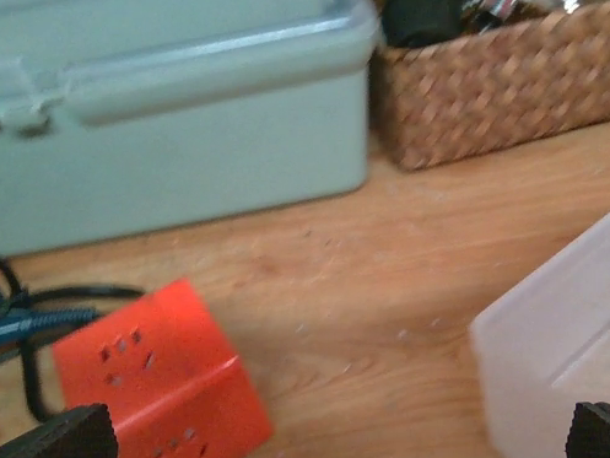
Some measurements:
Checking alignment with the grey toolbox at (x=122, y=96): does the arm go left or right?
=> left
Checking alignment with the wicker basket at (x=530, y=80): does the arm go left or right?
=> right
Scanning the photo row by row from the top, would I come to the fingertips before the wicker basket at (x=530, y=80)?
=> no
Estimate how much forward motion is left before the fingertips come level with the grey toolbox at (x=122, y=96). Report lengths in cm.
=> about 19.1 centimetres
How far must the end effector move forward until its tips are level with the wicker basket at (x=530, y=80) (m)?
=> about 0.258 metres
